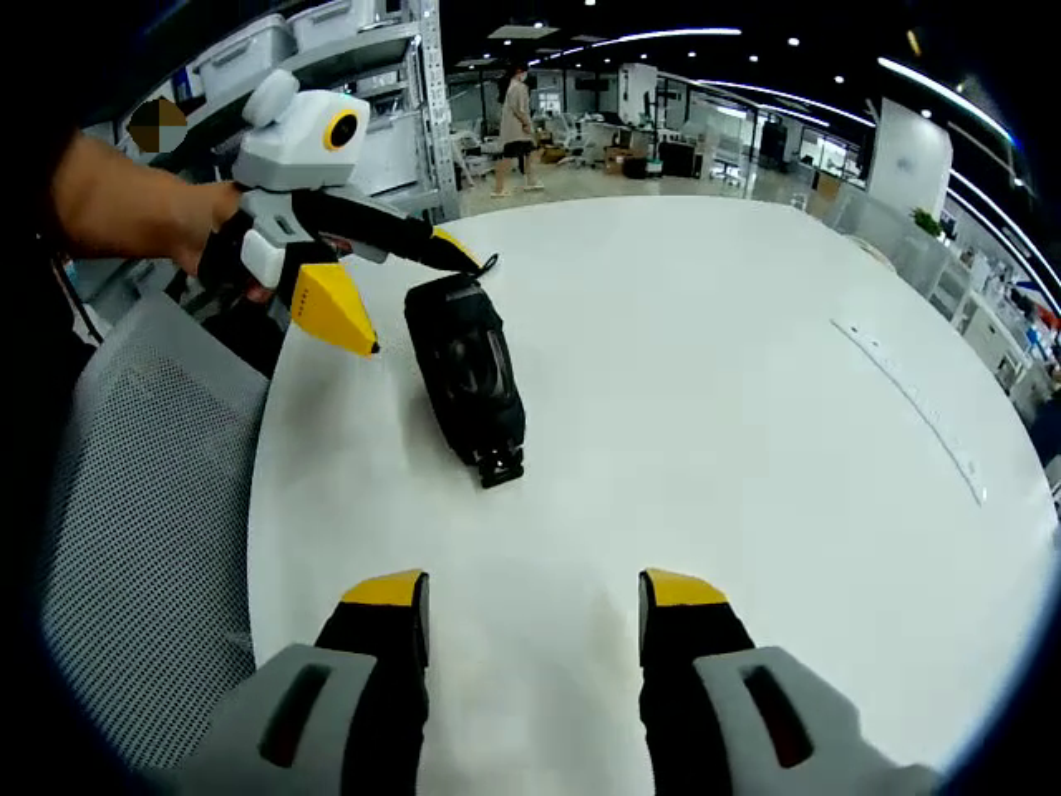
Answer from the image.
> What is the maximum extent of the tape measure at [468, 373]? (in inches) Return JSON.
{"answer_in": 4.4}
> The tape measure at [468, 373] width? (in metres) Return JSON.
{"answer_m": 0.044}
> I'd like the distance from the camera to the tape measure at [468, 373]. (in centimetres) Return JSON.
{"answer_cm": 16.0}
